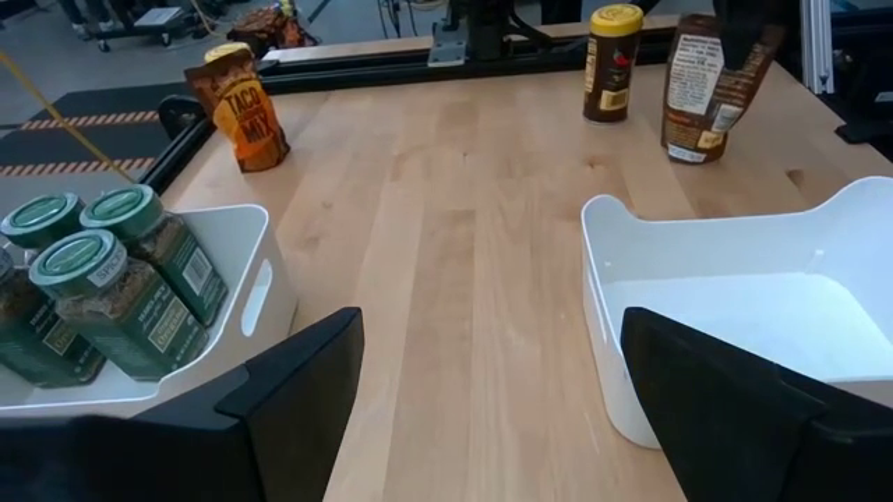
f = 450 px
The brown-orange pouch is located thirty-eight centimetres from the end effector's fingertips.
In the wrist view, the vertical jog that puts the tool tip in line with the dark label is eight centimetres up.
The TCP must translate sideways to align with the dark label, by fifteen centimetres right.
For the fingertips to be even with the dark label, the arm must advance thirty-nine centimetres.
